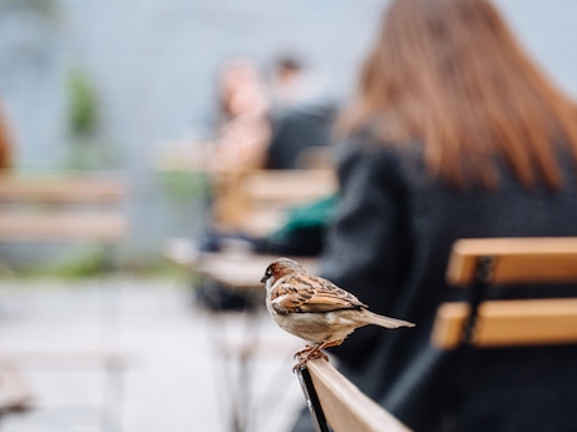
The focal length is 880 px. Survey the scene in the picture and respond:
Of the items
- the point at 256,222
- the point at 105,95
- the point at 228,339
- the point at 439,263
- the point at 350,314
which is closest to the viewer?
the point at 350,314

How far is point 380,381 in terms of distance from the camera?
6.40 ft

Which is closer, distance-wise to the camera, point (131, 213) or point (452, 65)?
point (452, 65)

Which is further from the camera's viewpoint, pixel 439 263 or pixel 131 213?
pixel 131 213

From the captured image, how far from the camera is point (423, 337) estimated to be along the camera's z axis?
1.94 metres

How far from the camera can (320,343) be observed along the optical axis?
1.10 metres

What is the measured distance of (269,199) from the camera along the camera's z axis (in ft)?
13.7

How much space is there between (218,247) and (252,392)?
185 centimetres

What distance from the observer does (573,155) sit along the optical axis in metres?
2.03

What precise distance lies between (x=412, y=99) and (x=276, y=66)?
5656 mm

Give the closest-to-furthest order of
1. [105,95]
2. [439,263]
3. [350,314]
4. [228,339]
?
1. [350,314]
2. [439,263]
3. [228,339]
4. [105,95]

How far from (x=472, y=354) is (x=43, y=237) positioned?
4.90m

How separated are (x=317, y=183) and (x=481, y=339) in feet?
8.11

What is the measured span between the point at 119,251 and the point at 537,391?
251 inches

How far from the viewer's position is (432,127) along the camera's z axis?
197 cm

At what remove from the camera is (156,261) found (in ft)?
26.8

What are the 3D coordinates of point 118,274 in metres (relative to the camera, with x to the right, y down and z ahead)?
(-1.49, 0.52, 7.80)

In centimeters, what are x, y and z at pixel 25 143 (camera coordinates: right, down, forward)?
(-236, -66, 801)

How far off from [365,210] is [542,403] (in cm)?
57

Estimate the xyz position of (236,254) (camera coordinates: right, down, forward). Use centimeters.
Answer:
(-17, 12, 283)

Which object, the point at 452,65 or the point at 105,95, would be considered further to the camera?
the point at 105,95

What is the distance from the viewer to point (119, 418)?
164 inches

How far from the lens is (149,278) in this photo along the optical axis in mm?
7841
